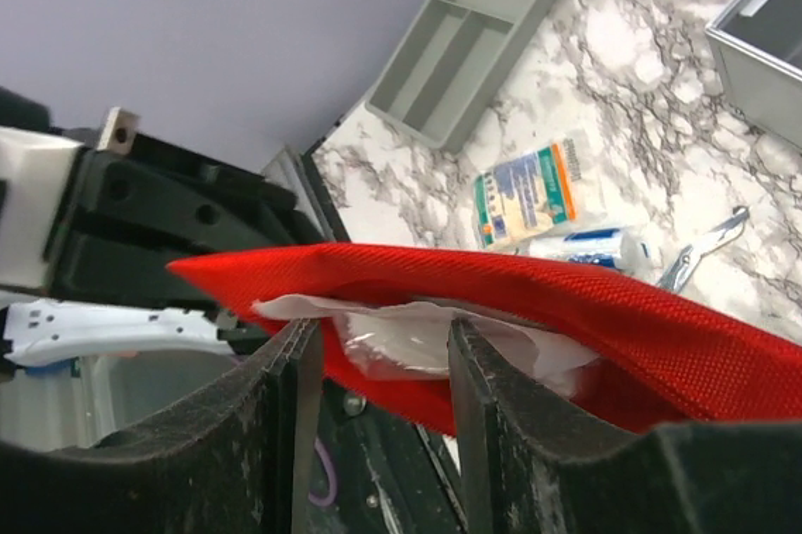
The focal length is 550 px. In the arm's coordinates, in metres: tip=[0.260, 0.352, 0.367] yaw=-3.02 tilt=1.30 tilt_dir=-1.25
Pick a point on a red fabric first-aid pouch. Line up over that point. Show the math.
Red fabric first-aid pouch: pixel (677, 359)
Going straight down, the gripper lands at: (406, 338)
Error right in the picture: about 0.066 m
Error up in the picture: about -0.011 m
Picture right, in the arm's axes = (cos(yaw), sin(yaw)) = (cos(-3.02), sin(-3.02)) = (-0.993, -0.121)
Picture up, in the arm's axes = (-sin(yaw), cos(yaw)) = (0.121, -0.993)
Move = error right * picture right + error up * picture up = 0.066 * (-0.993, -0.121) + (-0.011) * (0.121, -0.993) = (-0.067, 0.003) m
Goal = tip + move = (0.260, 0.352) + (-0.067, 0.003) = (0.193, 0.355) m
Length of the move = sqrt((-0.067)^2 + 0.003^2) = 0.067 m
Lined up before the move (within 0.02 m)? 0.067 >= 0.02, so no
